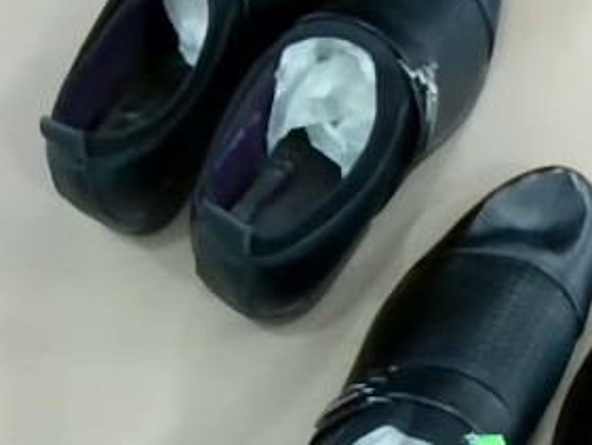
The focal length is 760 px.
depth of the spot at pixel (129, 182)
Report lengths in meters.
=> Depth: 0.350m.
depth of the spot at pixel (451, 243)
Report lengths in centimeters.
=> Maybe 36.0cm.
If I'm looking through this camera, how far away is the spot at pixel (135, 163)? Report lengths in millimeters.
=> Somewhere near 343mm.
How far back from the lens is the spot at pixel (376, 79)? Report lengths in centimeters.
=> 32.7cm or so.
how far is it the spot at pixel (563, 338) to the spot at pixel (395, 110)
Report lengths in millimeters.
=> roughly 128mm
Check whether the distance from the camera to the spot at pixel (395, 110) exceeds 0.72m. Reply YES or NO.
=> NO
